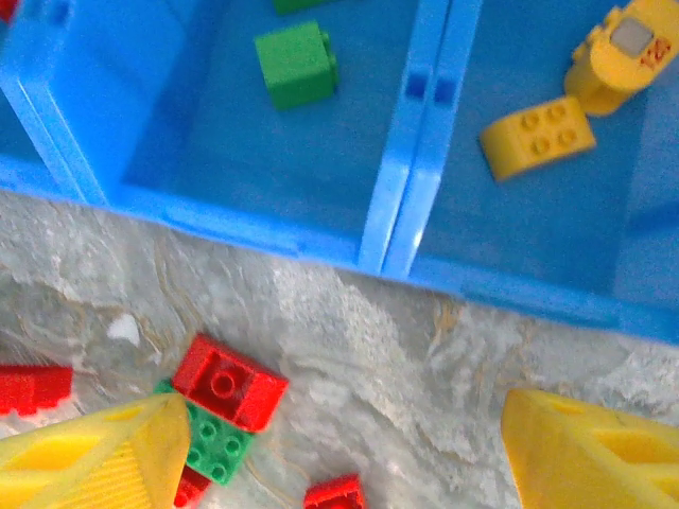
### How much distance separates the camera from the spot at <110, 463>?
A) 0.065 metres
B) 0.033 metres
A

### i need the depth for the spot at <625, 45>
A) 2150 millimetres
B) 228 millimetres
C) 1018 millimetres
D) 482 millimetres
B

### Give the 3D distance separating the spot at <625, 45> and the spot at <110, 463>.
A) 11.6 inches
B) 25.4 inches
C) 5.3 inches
A

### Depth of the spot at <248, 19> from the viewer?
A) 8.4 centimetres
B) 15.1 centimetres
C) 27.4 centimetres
C

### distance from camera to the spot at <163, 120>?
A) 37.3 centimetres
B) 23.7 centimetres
B

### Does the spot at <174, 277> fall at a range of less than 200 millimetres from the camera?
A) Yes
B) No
B

